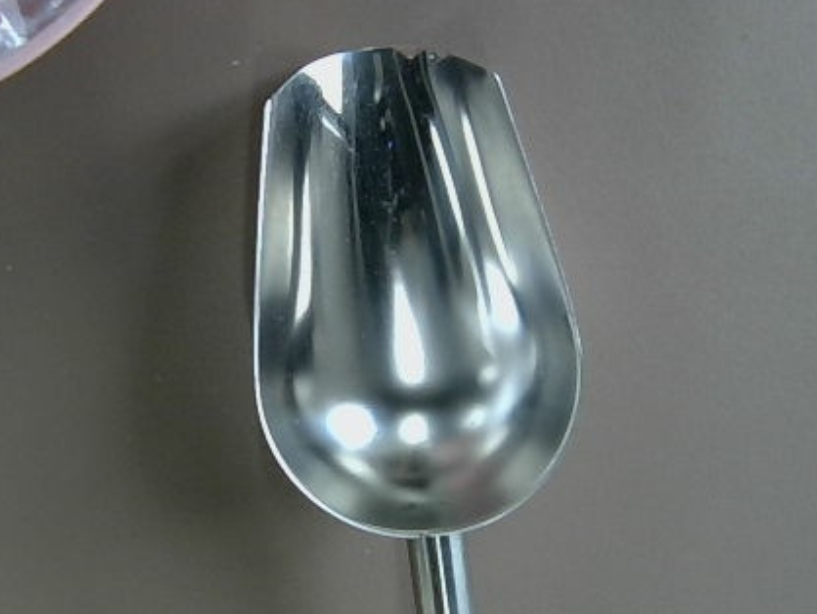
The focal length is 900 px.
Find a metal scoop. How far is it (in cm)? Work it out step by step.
Position in the image: (415, 339)
Opposite edges: (264, 427), (569, 427)
Apparent span = 569 - 264 = 305 px
True span ≈ 9.1 cm
Depth = focal length * true span / apparent span = 900 * 9.1 / 305 = 26.9 cm
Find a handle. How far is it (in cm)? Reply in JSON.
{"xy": [436, 558], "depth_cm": 27.7}
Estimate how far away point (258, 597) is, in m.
0.33
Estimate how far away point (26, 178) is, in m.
0.29
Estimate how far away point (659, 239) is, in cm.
30.1
